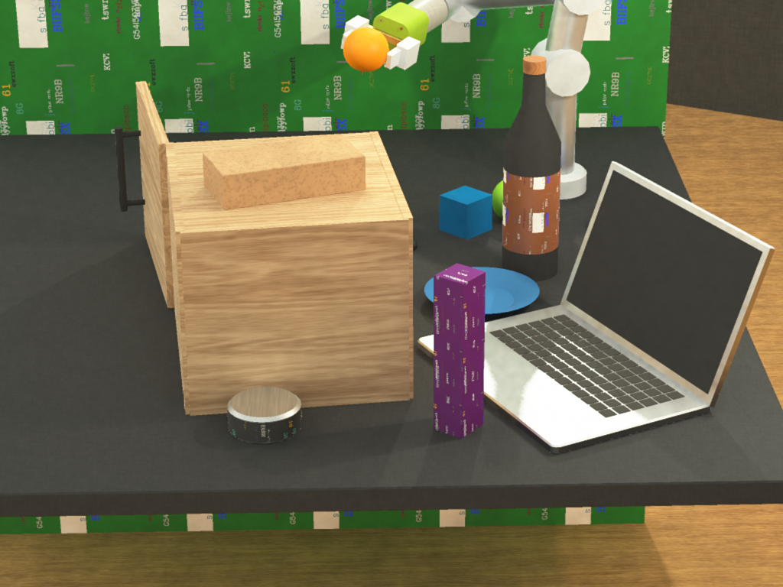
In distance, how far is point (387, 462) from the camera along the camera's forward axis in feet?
7.315

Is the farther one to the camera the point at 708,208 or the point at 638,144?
the point at 708,208

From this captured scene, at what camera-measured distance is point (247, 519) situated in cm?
354.1

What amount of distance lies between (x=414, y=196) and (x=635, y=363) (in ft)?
2.144

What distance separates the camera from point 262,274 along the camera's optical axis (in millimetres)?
2275

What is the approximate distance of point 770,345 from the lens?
423.2 cm

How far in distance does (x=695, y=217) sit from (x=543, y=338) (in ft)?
0.817

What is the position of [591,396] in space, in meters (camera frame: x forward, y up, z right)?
(2.345, -0.121, 0.236)

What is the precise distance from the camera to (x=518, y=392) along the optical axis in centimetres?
235.8

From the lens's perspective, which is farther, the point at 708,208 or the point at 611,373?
the point at 708,208

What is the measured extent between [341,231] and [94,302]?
50.2 centimetres

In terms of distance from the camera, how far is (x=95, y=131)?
3237 mm

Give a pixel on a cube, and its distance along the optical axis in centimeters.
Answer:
(466, 212), 280.4 centimeters

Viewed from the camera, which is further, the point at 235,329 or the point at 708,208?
the point at 708,208

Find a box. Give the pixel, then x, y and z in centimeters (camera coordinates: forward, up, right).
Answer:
(459, 349), at (223.4, -6.3, 7.6)

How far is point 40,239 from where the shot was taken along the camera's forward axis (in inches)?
111.42

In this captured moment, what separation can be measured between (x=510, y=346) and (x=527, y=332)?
49 millimetres

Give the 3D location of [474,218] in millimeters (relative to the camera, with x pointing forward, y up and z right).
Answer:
(2819, 106, 117)

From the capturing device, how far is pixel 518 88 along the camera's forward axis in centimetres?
322.4
